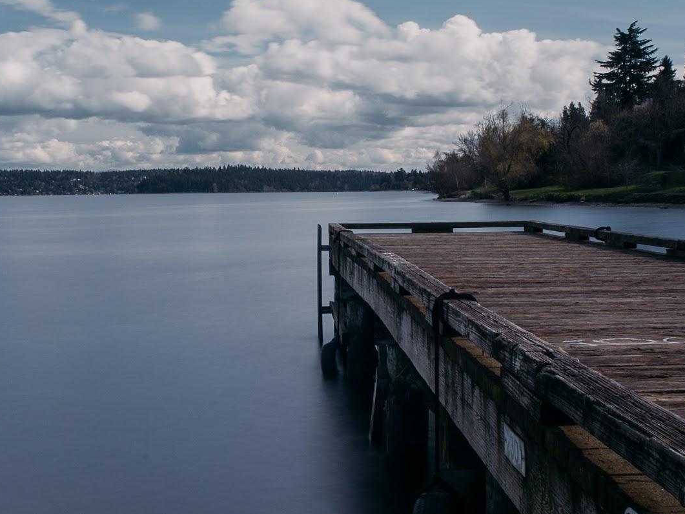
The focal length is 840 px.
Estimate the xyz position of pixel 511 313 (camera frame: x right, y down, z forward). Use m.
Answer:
(1.43, 0.48, 7.30)

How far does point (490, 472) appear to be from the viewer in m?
6.00

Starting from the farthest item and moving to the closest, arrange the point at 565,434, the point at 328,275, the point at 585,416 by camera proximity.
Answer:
the point at 328,275
the point at 565,434
the point at 585,416

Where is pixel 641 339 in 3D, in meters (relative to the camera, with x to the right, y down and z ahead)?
(2.08, 0.57, 6.03)

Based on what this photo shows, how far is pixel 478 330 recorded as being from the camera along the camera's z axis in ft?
17.0

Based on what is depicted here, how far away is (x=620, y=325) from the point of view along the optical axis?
6647 millimetres

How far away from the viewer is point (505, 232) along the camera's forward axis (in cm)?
1927

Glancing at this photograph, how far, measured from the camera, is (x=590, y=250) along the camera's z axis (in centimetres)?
1374

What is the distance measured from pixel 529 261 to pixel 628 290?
3.36 m

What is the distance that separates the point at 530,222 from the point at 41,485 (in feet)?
39.2

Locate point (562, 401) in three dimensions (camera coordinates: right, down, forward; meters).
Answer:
(0.97, 0.64, 3.81)

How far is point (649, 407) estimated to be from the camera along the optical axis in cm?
329

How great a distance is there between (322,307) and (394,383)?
33.0 feet

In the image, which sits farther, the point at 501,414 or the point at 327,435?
the point at 327,435

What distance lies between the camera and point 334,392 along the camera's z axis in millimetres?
15888

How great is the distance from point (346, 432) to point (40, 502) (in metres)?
4.76

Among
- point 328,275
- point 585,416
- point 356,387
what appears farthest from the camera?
point 328,275

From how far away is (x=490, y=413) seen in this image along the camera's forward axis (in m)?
5.31

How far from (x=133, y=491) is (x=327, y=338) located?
11175mm

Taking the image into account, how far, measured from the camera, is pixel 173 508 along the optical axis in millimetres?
10406

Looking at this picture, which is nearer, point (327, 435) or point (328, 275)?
point (327, 435)

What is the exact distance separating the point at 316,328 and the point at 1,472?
12.2 metres

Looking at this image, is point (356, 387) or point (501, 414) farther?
point (356, 387)
